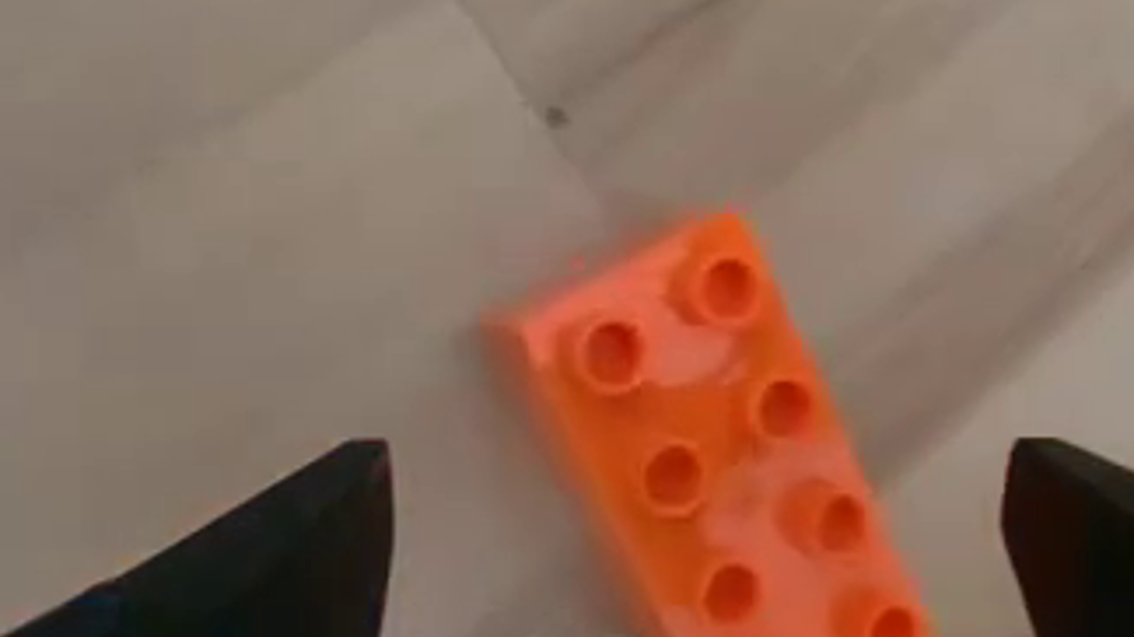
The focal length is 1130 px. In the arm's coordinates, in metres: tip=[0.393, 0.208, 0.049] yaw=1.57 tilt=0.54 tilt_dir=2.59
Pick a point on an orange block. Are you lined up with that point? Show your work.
Orange block: pixel (680, 400)
Going straight down, the gripper lands at: (612, 463)
Offset right in the picture ≈ 0.008 m
Offset up in the picture ≈ 0.007 m
Picture right, in the arm's axes = (cos(yaw), sin(yaw)) = (cos(1.57), sin(1.57)) = (0.001, 1.000)
Picture up, in the arm's axes = (-sin(yaw), cos(yaw)) = (-1.000, 0.001)
Move = offset right × picture right + offset up × picture up = 0.008 × (0.001, 1.000) + 0.007 × (-1.000, 0.001) = (-0.007, 0.008) m
Goal = tip + move = (0.393, 0.208) + (-0.007, 0.008) = (0.386, 0.216) m
Distance to move = √((-0.007)² + 0.008²) = 0.011 m
Lined up (within 0.02 m)? 0.011 < 0.02, so yes
